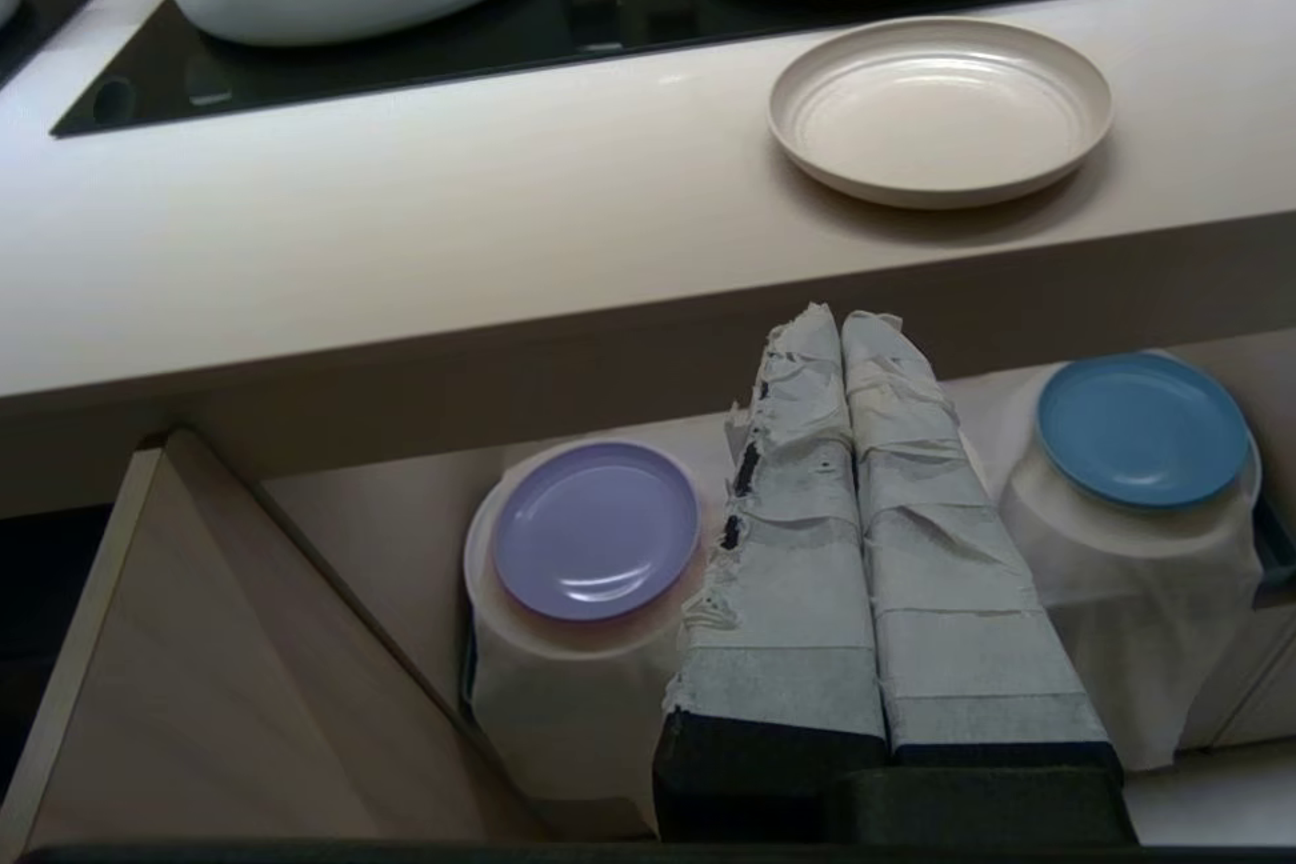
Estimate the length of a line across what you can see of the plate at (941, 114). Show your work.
True size ≈ 20.0 cm
Endpoints: (768, 114), (1112, 114)
Apparent size = 1112 - 768 = 344 px
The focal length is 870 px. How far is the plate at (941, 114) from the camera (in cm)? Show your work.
Distance = focal length × true size / apparent size = 870 × 20.0 / 344 = 50.6 cm
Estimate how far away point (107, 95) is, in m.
0.66
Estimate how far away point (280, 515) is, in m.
0.54
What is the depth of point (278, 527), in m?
0.54
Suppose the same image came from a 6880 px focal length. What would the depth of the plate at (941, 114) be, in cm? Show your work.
Distance = focal length × true size / apparent size = 6880 × 20.0 / 344 = 400.0 cm
